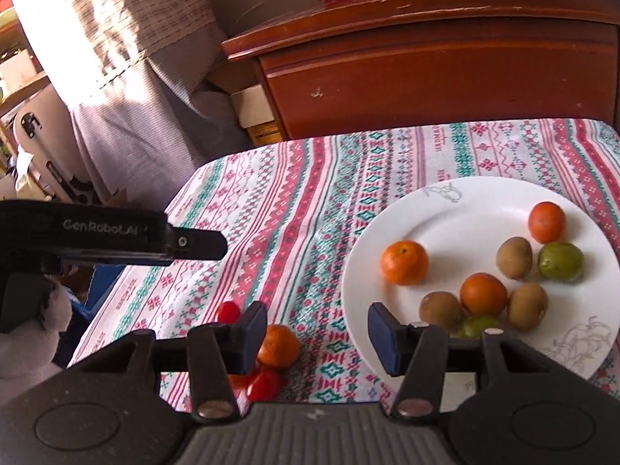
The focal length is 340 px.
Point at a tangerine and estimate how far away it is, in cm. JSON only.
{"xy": [404, 261], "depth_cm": 21.9}
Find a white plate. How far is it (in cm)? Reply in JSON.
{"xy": [459, 220], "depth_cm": 25.7}
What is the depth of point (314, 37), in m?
0.323
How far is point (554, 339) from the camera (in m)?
0.161
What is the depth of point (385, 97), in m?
0.363
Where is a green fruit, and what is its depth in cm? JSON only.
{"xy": [561, 261], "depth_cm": 17.6}
